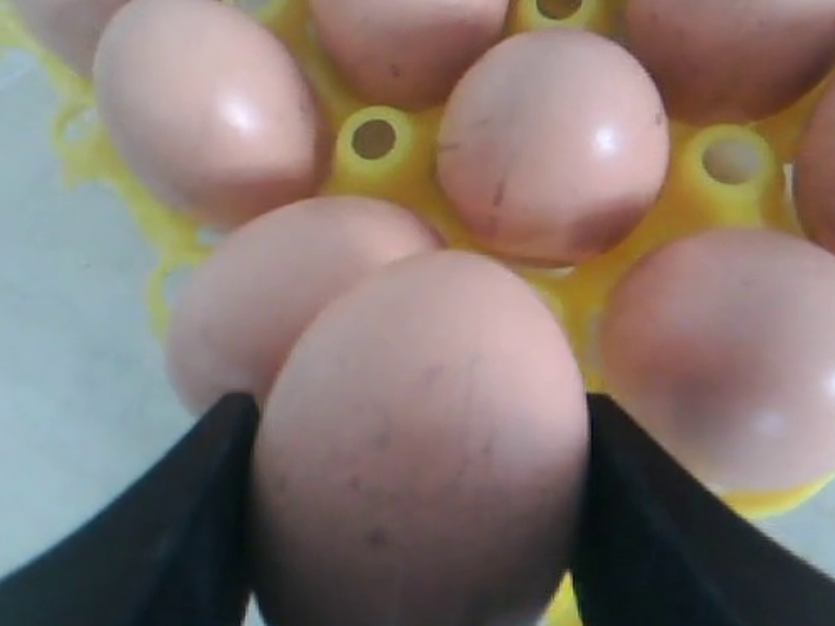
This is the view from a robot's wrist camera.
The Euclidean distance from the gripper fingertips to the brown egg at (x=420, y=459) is 3 cm.
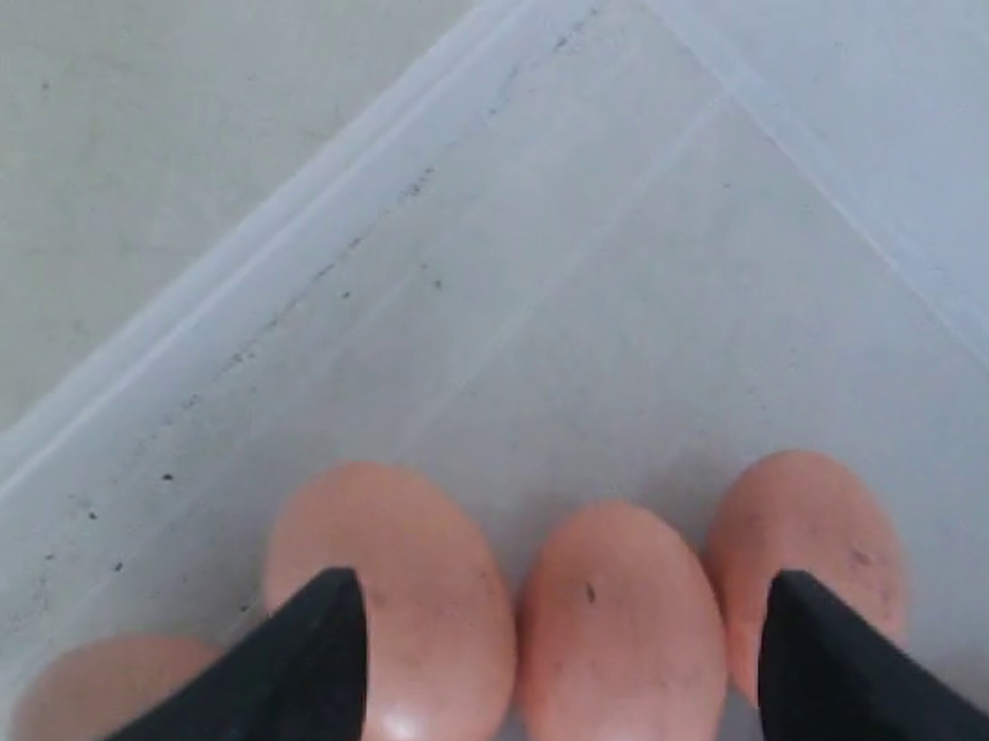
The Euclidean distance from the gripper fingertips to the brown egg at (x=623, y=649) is 5 cm.
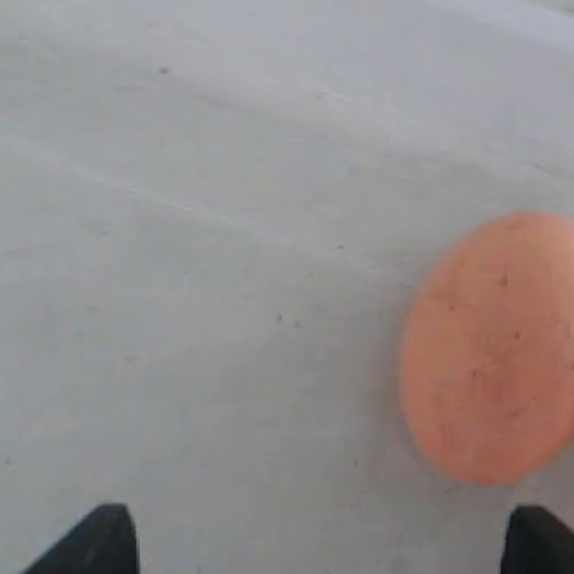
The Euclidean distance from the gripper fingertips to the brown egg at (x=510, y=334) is 7 cm.
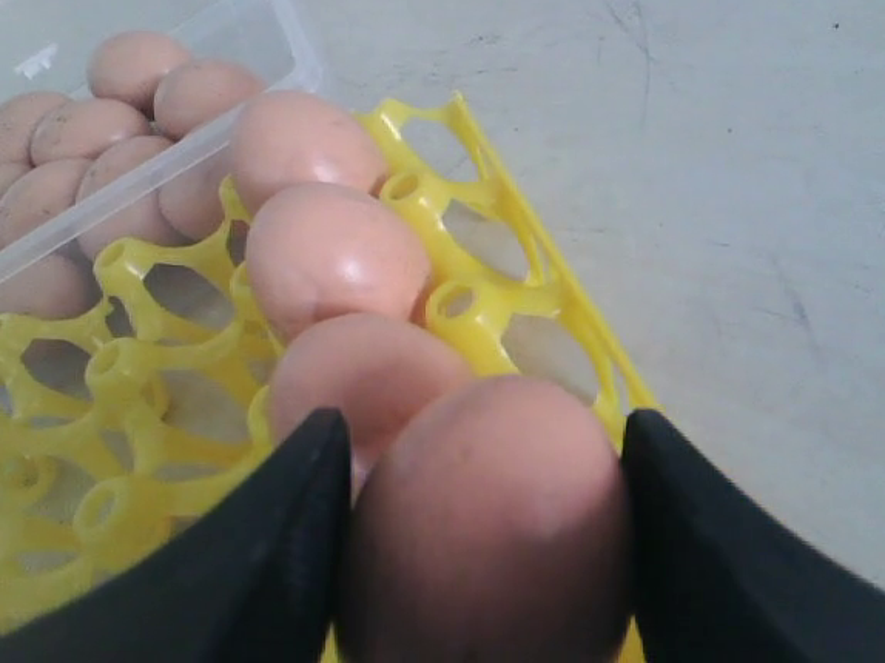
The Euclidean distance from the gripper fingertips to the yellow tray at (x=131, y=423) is 14 cm.
